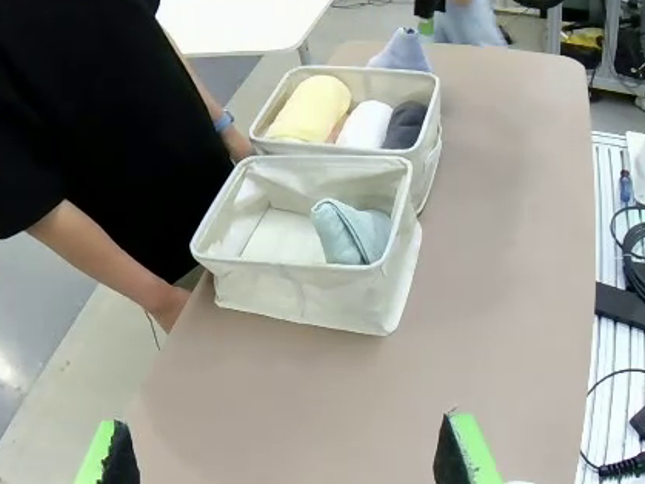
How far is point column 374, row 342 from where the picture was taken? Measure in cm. Approximately 74.7 centimetres.
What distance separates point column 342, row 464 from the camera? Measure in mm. It's about 635 millimetres away.
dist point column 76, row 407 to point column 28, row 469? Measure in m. Roughly 0.295 metres in a straight line.
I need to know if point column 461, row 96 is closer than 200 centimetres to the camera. Yes
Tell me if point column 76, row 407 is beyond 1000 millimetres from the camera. Yes
